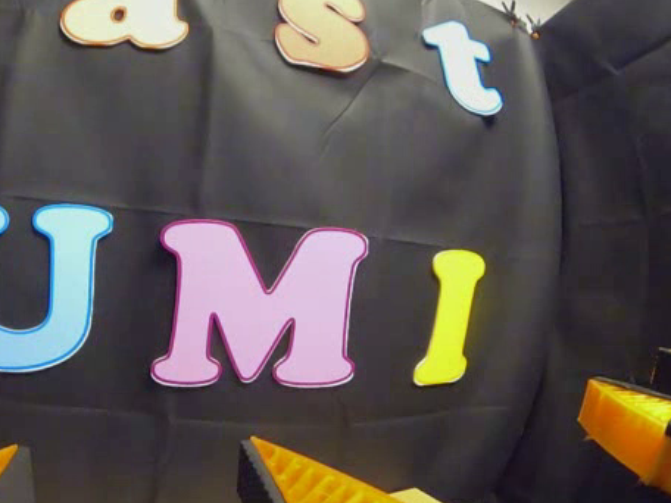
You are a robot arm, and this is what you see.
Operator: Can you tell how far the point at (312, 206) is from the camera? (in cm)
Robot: 80.0 cm
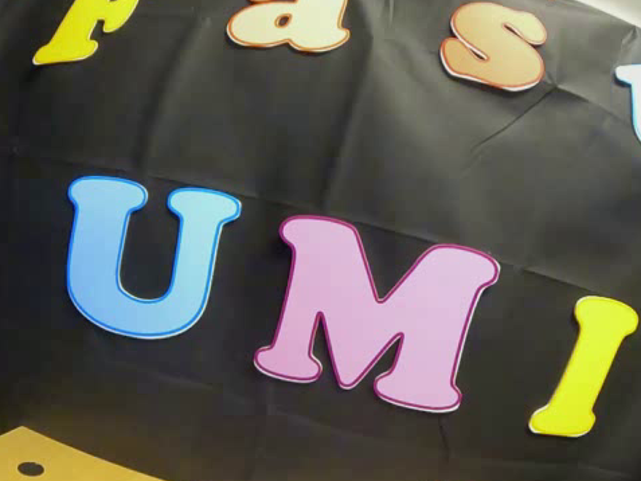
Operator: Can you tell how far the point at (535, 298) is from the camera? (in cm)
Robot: 67.8 cm
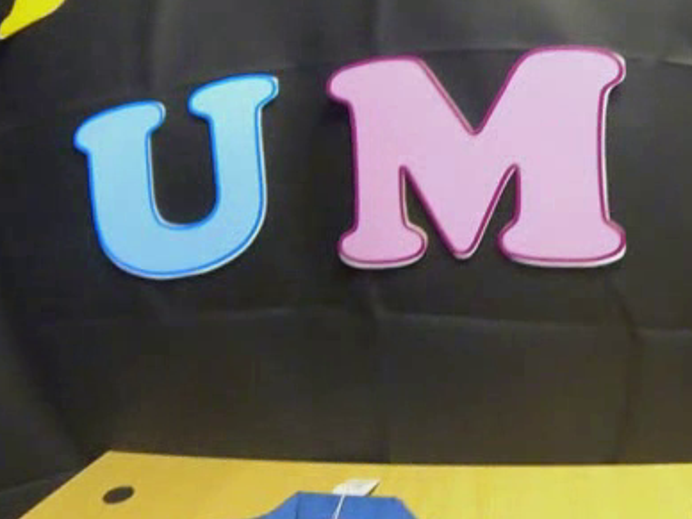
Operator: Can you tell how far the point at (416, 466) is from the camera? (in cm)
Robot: 77.4 cm
